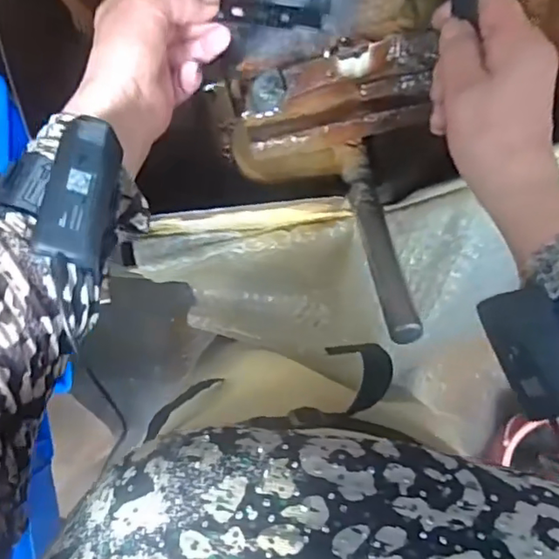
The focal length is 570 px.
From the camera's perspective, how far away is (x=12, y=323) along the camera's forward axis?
0.280m

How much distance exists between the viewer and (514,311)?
12.32 inches

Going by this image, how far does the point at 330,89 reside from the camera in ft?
1.504

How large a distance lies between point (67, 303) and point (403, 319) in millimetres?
196

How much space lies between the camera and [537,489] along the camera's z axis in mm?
218

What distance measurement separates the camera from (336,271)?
553 millimetres

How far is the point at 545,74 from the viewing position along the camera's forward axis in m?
0.356

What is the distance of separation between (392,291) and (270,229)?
205mm

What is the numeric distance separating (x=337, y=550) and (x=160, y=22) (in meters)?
0.322

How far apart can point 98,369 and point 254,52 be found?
2.979ft

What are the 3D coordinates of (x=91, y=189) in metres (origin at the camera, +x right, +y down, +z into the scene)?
(-0.097, -0.044, 0.290)

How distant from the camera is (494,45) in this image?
0.357 m

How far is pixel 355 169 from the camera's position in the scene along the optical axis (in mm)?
449

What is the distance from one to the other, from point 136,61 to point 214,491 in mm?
271

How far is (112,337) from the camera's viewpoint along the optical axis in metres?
1.280

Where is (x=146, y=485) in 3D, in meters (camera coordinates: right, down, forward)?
(-0.051, 0.079, 0.203)

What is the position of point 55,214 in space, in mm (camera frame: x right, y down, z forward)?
(-115, -31, 286)
